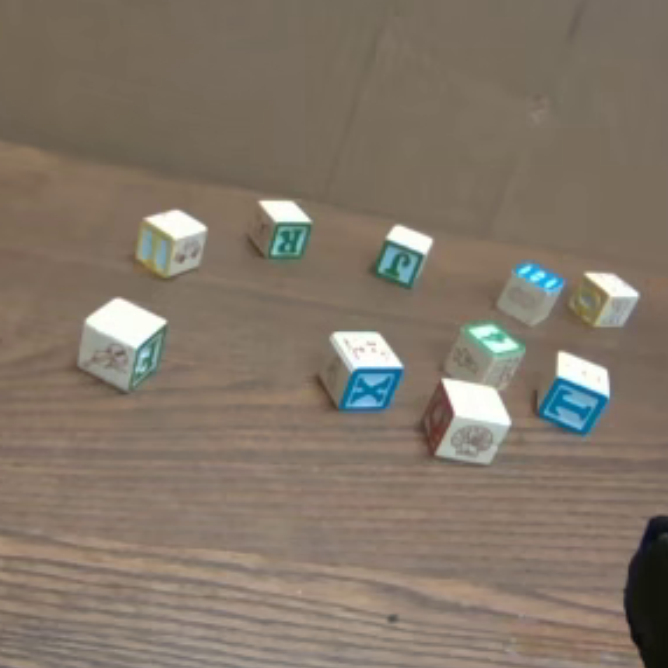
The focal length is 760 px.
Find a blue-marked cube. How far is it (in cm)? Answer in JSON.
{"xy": [578, 395], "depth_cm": 42.3}
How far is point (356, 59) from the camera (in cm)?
58.5
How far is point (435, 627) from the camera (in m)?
0.30
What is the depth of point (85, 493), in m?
0.31
